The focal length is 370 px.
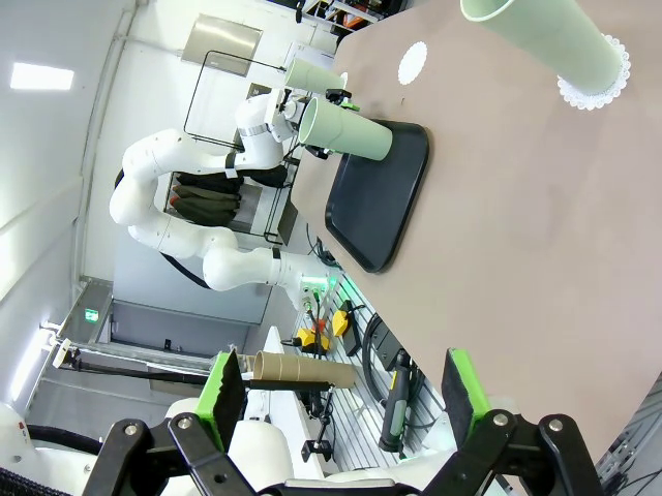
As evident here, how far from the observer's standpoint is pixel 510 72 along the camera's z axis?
405 mm

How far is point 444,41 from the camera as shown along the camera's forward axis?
0.556 meters

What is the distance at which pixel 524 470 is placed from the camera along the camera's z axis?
88mm

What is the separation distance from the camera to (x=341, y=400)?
3.145 feet

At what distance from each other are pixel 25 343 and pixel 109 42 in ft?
10.857

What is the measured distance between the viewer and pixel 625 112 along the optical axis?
0.254 metres

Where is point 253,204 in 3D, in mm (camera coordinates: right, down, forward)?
(-973, -692, 4615)

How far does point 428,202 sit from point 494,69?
0.219 meters

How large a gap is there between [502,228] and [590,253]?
4.81 inches

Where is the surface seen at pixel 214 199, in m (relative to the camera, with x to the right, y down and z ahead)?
(-1.316, -0.668, 4.057)

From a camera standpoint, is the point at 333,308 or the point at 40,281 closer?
the point at 333,308

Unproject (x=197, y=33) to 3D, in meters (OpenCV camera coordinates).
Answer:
(-1.568, -2.635, 3.628)

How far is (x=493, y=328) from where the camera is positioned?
382 mm

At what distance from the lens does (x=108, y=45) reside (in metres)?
3.159

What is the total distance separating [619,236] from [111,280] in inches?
212.72

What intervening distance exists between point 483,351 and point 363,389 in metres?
0.540

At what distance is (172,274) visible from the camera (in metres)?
4.376

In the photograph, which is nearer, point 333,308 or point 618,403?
point 618,403

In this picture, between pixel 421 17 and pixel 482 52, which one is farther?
pixel 421 17

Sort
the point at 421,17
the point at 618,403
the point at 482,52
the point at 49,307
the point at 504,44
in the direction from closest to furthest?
the point at 618,403 < the point at 504,44 < the point at 482,52 < the point at 421,17 < the point at 49,307

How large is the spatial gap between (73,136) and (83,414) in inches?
108.69

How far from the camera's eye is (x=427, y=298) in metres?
0.503

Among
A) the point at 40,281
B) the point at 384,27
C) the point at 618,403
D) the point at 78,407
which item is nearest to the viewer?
the point at 618,403
